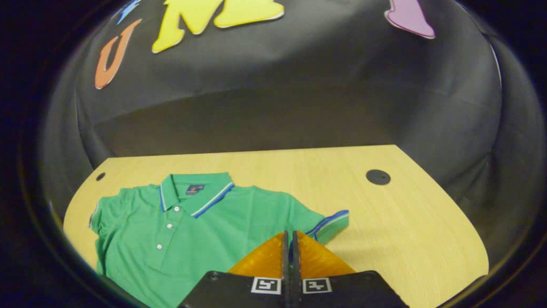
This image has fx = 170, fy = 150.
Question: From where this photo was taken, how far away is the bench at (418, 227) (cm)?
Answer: 17.0 cm

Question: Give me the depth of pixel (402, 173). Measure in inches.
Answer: 11.6 in

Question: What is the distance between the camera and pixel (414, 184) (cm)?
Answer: 25.6 cm

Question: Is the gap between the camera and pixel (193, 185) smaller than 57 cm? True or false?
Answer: True

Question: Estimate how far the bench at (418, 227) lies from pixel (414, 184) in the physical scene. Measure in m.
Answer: 0.126 m

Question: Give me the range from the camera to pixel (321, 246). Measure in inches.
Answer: 4.4 in

